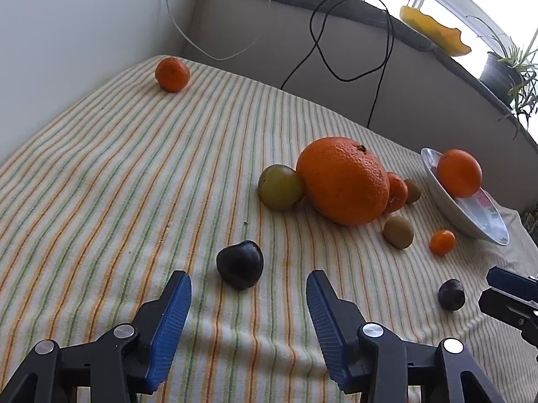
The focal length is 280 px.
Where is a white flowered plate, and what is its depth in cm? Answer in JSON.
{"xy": [480, 215], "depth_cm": 30.9}
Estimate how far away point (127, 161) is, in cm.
18.0
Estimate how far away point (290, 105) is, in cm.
34.0
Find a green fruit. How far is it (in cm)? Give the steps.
Location: (281, 186)
Endpoints: (263, 170), (296, 205)
Size in pixels = √((296 − 263)² + (205 − 170)²) = 48 px
True size ≈ 3.3 cm
Distance from the camera = focal length × true size ÷ size in pixels = 280 × 3.3 ÷ 48 = 19.2 cm
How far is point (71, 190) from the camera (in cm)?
14.7
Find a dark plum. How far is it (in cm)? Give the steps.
Location: (240, 265)
Endpoints: (233, 244), (249, 288)
Size in pixels = √((249 − 233)² + (288 − 244)²) = 47 px
True size ≈ 2.4 cm
Distance from the camera = focal length × true size ÷ size in pixels = 280 × 2.4 ÷ 47 = 14.3 cm
